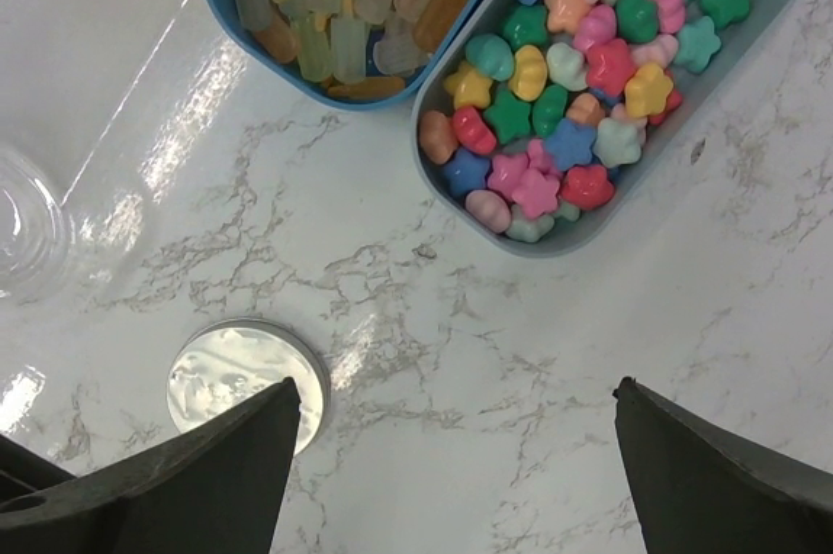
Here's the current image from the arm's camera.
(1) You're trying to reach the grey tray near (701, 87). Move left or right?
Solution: Right
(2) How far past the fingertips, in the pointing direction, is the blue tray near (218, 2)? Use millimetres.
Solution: 163mm
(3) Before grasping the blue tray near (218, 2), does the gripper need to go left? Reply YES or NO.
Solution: YES
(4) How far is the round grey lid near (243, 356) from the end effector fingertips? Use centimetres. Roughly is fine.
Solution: 19cm
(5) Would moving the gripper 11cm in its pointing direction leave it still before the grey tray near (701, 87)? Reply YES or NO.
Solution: YES
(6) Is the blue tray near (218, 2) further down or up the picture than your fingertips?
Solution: Up
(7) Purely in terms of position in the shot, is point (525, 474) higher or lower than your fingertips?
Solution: Lower
